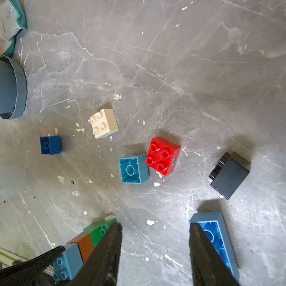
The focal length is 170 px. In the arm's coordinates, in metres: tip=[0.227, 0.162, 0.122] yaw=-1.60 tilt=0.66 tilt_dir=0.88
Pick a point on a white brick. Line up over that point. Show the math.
White brick: pixel (104, 123)
Where the gripper would land: (206, 174)
Offset right in the image ≈ -0.137 m
Offset up in the image ≈ 0.052 m
Image right, in the arm's axes = (cos(yaw), sin(yaw)) = (cos(-1.60), sin(-1.60)) = (-0.029, -1.000)
Image up, in the arm's axes = (-sin(yaw), cos(yaw)) = (1.000, -0.029)
Move = offset right · image right + offset up · image up = -0.137 · (-0.029, -1.000) + 0.052 · (1.000, -0.029) = (0.056, 0.135) m
New position = tip + move = (0.227, 0.162) + (0.056, 0.135) = (0.283, 0.297) m
Distance to move = √(0.056² + 0.135²) = 0.146 m
Lined up already (within 0.02 m)? 0.146 ≥ 0.02, so no
